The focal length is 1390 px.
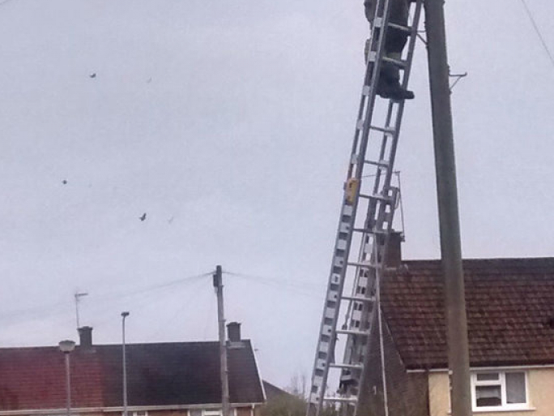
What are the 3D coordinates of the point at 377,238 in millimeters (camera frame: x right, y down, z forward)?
(918, 273, 12667)

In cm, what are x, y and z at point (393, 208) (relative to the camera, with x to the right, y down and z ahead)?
(105, 0, 1260)

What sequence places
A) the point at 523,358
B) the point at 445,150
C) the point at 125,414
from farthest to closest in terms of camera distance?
the point at 125,414 > the point at 523,358 > the point at 445,150

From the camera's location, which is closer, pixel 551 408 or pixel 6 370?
pixel 551 408

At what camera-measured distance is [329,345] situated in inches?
495

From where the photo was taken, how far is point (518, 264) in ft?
125

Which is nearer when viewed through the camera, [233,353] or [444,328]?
[444,328]

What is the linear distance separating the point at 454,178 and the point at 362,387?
10.2ft

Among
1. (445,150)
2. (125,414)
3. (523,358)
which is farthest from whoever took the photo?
(125,414)

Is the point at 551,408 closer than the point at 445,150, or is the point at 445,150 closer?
the point at 445,150

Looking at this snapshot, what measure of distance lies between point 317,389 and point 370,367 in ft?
80.4

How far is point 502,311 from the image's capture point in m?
35.4

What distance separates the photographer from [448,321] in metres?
10.5

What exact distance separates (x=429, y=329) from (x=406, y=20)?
23.0m

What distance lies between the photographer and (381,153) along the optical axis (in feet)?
40.8

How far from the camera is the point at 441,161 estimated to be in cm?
1070

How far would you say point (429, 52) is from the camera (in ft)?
36.1

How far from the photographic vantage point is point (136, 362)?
60910mm

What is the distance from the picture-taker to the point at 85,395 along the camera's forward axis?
58.7m

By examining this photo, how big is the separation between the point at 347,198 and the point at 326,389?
174 cm

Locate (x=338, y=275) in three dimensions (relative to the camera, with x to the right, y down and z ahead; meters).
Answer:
(0.56, 0.61, 12.54)

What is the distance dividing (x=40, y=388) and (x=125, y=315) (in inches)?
257

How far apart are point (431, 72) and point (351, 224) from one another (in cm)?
203
